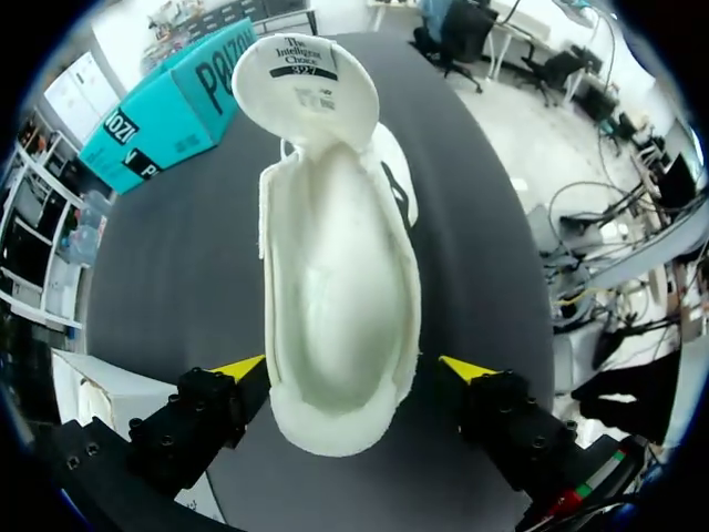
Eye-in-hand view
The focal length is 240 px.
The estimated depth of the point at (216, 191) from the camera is 10 inches.
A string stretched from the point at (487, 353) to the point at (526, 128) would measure 87 inches.
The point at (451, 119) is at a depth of 11 inches.
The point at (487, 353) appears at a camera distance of 7 inches.
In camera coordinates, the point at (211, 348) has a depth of 7 inches.
